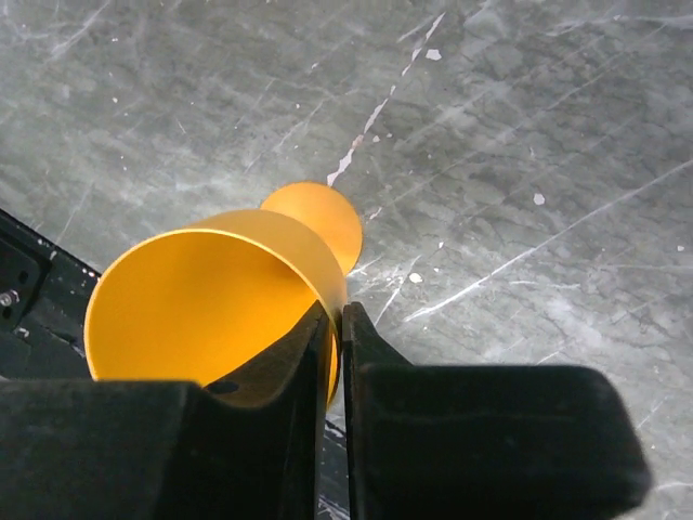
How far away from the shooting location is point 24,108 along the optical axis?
0.286m

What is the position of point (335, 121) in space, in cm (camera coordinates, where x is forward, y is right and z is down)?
(27.1, -1.2, -8.6)

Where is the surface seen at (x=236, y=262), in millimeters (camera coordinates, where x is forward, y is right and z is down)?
(196, -54, 3)

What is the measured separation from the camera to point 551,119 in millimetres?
259

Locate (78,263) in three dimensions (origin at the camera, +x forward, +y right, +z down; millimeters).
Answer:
(312, -204, 5)

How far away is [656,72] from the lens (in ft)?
0.811

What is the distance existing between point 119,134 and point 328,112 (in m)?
0.143

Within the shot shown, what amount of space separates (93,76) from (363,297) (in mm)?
231

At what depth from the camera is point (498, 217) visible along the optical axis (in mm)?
277

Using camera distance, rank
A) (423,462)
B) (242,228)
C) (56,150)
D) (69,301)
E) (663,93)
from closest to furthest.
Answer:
1. (423,462)
2. (242,228)
3. (663,93)
4. (56,150)
5. (69,301)

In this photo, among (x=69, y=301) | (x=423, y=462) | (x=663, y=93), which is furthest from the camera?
(x=69, y=301)

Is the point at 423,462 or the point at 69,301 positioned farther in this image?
the point at 69,301

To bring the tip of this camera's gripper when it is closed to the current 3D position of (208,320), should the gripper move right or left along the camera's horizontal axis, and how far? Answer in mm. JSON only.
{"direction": "left", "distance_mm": 59}

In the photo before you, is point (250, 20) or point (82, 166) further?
point (82, 166)

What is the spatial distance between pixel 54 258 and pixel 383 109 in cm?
26.2

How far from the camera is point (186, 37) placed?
0.265 meters

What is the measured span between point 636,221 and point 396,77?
0.178 meters

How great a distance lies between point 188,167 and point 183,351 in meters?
0.162

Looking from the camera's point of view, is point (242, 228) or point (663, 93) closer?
point (242, 228)

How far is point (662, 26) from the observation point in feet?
0.791

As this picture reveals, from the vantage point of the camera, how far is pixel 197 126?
10.98 inches

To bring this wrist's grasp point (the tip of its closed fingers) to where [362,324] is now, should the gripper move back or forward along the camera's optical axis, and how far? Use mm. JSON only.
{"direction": "back", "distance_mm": 34}

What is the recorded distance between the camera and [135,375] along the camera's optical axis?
0.476ft

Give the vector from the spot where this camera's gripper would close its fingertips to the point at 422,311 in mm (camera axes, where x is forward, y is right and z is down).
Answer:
(149, 51, 21)

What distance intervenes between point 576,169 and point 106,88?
30.8 centimetres

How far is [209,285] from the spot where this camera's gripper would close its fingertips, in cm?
6.8

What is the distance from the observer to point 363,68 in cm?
26.1
